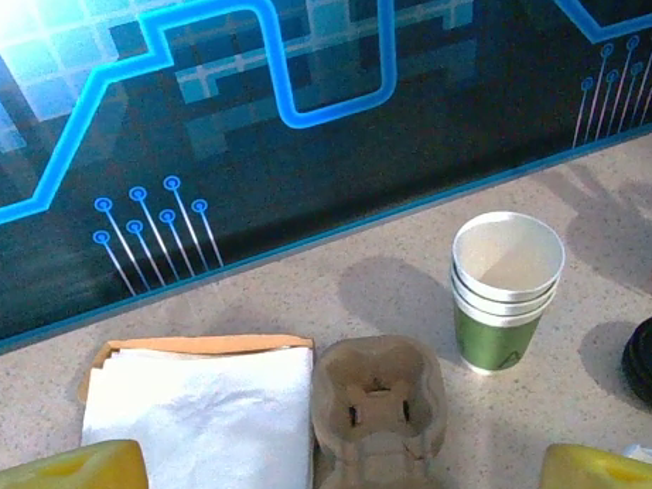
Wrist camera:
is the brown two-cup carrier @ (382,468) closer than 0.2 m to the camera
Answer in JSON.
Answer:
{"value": false}
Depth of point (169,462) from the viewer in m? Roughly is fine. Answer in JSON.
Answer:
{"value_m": 0.46}
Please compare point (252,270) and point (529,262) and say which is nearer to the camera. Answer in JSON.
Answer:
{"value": "point (529,262)"}
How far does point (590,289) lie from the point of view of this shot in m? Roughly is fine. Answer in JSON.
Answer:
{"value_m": 0.58}
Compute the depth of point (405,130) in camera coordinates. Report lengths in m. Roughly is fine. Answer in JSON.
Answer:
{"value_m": 0.65}
